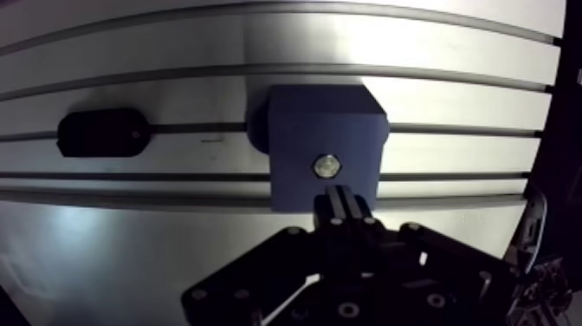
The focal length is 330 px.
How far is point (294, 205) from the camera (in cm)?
23.3
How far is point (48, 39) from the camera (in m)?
0.244
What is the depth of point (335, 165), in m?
0.216
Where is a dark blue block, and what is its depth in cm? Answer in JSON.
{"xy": [328, 120], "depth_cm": 20.2}
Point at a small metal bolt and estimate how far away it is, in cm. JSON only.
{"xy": [326, 167], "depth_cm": 21.7}
